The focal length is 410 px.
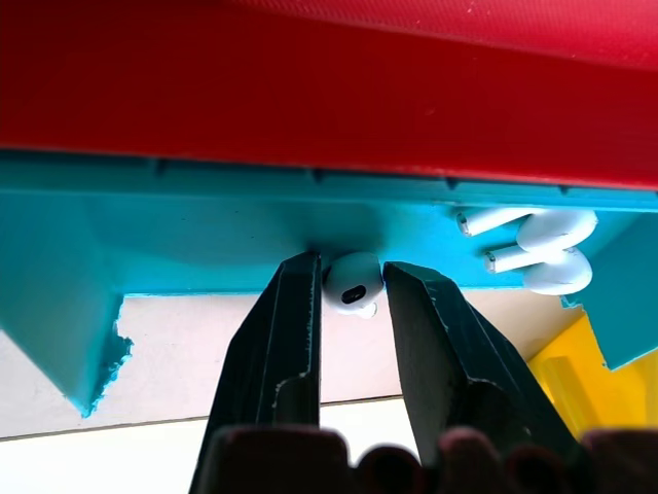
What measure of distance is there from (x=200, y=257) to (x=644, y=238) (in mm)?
115

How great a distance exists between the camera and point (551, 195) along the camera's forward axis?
5.7 cm

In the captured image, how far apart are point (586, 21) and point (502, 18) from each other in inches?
0.56

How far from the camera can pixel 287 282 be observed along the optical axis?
3.07 inches

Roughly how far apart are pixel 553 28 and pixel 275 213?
6.0 centimetres

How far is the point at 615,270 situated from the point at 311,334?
0.10m

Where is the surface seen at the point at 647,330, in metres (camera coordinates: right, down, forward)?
(0.088, 0.023, 0.109)

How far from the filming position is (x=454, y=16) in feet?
0.21

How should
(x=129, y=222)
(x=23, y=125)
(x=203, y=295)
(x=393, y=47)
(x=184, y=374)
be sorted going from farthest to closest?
(x=184, y=374)
(x=203, y=295)
(x=129, y=222)
(x=393, y=47)
(x=23, y=125)

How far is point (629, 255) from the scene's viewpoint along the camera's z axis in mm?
112

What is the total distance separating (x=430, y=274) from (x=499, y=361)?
0.03 meters

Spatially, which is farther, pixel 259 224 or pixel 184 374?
pixel 184 374

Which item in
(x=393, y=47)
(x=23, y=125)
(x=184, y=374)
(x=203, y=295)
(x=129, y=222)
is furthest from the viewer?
(x=184, y=374)

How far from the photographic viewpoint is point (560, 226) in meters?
0.09

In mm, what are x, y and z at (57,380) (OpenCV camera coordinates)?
(-49, 24, 73)

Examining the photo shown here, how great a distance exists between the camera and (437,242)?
106mm

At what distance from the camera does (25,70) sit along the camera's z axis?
4.4 centimetres

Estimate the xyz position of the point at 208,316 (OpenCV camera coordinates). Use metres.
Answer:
(-0.034, 0.021, 0.120)

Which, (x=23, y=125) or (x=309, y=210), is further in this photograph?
(x=309, y=210)

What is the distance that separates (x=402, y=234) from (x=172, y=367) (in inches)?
3.90

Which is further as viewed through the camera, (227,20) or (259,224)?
(259,224)

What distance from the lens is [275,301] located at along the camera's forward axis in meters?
0.07

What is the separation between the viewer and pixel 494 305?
15.0 centimetres
